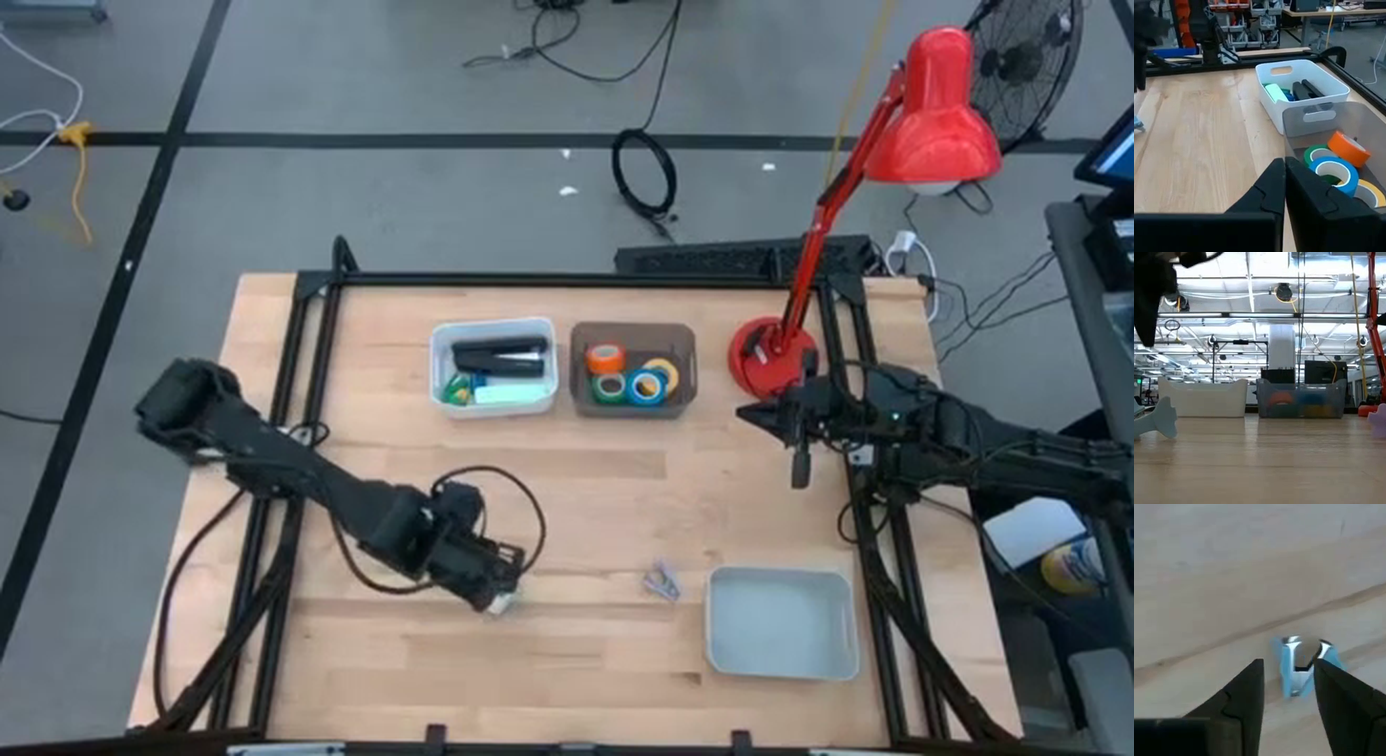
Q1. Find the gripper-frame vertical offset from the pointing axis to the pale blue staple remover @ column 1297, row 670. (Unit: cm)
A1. down by 4.3

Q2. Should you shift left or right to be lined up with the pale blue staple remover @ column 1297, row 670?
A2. right

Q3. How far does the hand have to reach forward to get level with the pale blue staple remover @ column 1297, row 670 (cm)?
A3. 6.9

